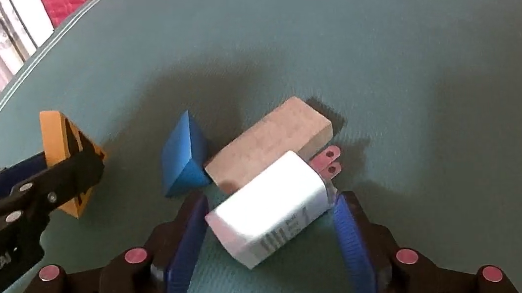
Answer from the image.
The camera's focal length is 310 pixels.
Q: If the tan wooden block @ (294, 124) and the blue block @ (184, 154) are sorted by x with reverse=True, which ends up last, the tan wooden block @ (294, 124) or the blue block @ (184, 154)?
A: The blue block
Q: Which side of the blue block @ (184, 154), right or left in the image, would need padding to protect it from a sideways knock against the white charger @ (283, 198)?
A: Right
